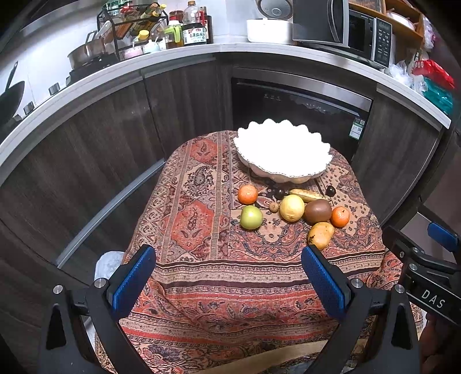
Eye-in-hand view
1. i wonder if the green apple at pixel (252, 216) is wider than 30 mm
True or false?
True.
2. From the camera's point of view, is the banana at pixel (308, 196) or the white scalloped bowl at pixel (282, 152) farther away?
The white scalloped bowl.
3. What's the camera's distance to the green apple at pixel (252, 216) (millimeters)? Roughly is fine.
341 mm.
